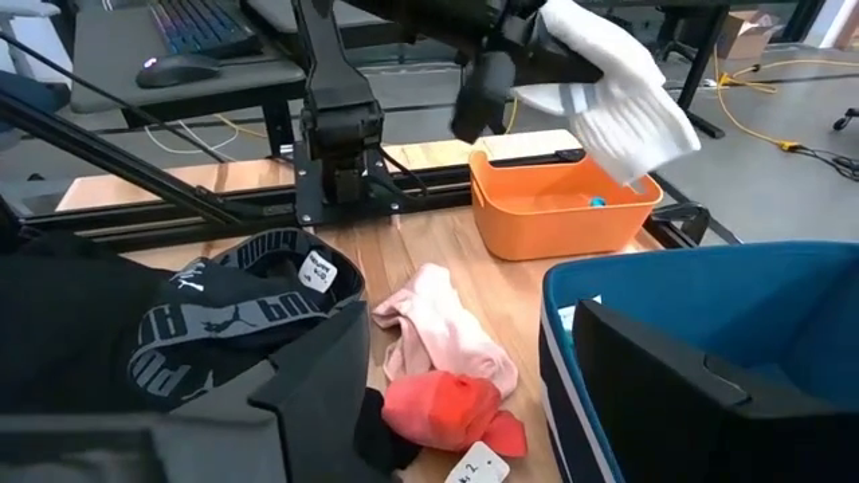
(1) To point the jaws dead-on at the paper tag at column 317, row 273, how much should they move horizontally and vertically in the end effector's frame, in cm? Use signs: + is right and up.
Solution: [-13.5, -13.3]
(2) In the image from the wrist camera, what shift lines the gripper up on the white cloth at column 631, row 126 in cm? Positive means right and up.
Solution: [+14.0, +2.2]
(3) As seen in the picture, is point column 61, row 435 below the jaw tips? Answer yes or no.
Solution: Yes.
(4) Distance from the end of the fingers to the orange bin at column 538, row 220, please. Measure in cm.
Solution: 37.3
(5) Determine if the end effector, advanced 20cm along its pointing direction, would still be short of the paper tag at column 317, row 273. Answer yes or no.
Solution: Yes.
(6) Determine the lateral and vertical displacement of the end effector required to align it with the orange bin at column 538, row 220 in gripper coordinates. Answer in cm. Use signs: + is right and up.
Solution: [+9.9, -8.7]
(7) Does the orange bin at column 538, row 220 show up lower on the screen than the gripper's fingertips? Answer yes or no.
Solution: No.
